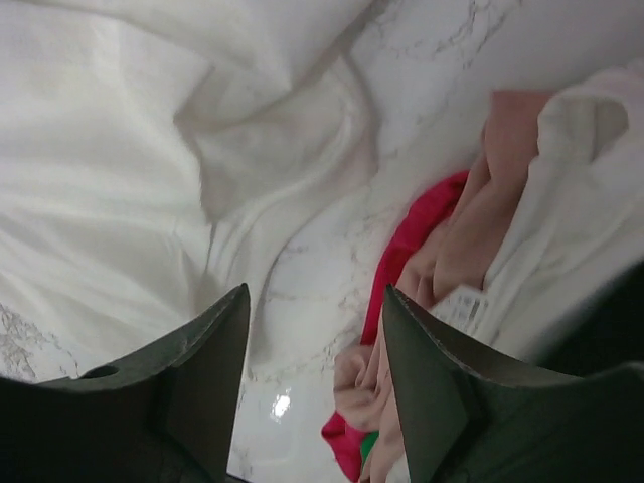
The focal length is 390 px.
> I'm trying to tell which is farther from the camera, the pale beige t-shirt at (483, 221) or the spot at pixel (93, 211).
The spot at pixel (93, 211).
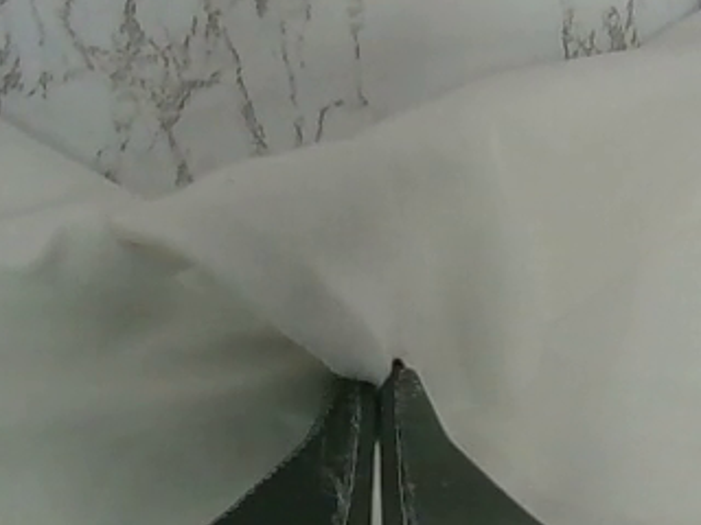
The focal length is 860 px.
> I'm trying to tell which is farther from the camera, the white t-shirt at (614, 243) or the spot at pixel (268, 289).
The white t-shirt at (614, 243).
